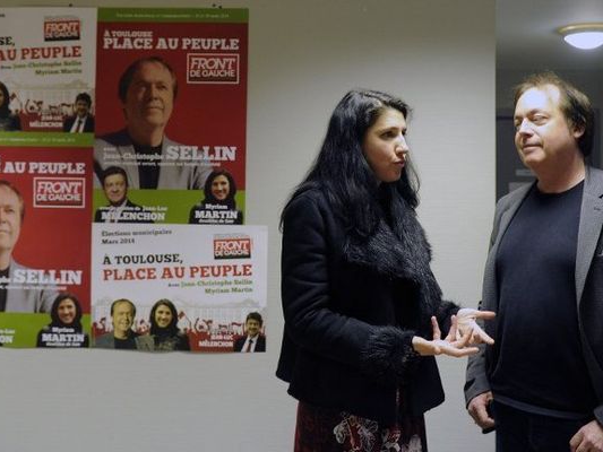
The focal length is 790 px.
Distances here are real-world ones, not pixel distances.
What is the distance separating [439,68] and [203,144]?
1005 mm

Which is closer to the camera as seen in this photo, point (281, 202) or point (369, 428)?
point (369, 428)

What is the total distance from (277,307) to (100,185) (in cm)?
87

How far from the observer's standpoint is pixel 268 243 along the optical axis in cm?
319

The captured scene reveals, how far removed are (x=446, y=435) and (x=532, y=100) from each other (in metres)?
1.61

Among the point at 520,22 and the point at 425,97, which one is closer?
the point at 425,97

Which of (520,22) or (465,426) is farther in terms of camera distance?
(520,22)

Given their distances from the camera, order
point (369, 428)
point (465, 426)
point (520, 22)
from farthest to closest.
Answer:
point (520, 22) → point (465, 426) → point (369, 428)

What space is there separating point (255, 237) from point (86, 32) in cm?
108

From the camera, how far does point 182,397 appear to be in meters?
3.19

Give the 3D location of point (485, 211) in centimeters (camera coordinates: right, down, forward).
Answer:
(75, -6, 318)

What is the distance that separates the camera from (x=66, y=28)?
321 centimetres

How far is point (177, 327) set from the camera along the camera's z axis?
317 centimetres

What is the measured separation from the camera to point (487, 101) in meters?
3.18

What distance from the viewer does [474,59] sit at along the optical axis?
3.19m

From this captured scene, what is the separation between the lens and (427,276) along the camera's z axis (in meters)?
1.84

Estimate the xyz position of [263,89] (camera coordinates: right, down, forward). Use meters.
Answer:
(-0.16, -0.55, 3.21)

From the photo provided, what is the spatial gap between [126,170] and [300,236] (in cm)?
162

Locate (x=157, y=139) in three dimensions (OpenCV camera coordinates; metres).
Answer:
(-0.58, -0.35, 3.19)

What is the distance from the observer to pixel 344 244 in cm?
174

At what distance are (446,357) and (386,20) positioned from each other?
1.39m

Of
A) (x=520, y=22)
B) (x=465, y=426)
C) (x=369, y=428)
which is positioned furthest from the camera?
(x=520, y=22)

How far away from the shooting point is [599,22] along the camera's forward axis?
4.10 metres
